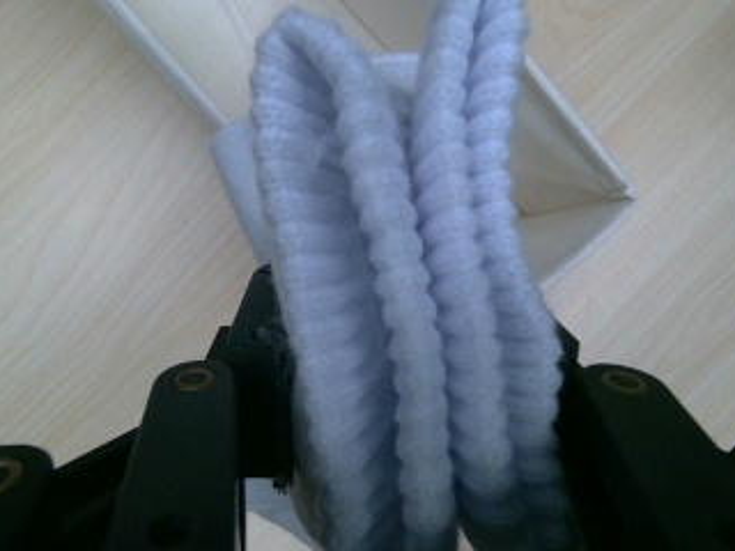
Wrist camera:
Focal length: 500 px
Depth to point (136,260), please. (Unit: cm)
27.3 cm.

Depth of point (33,221) from the viewer? (Unit: cm)
26.7 cm.

Estimate depth: point (318,191). (Unit: cm)
7.6 cm.

